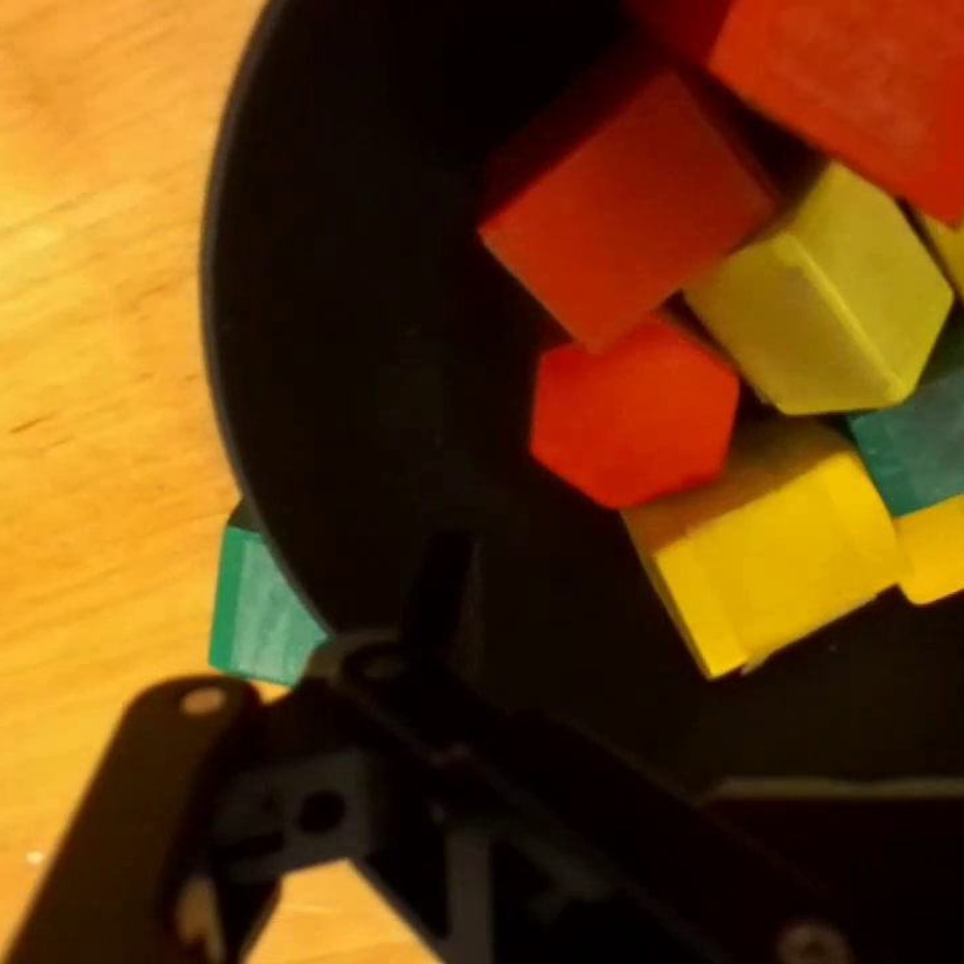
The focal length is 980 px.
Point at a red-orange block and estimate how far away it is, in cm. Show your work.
Location: (633, 413)
Edge pixels: (532, 447), (738, 380)
Apparent span = sqrt((738 - 532)**2 + (447 - 380)**2) = 217 px
Physical span ~ 3.7 cm
Distance = focal length * physical span / apparent span = 980 * 3.7 / 217 = 16.7 cm
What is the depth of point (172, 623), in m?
0.248
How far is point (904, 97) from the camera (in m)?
0.116
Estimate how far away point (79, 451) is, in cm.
22.3
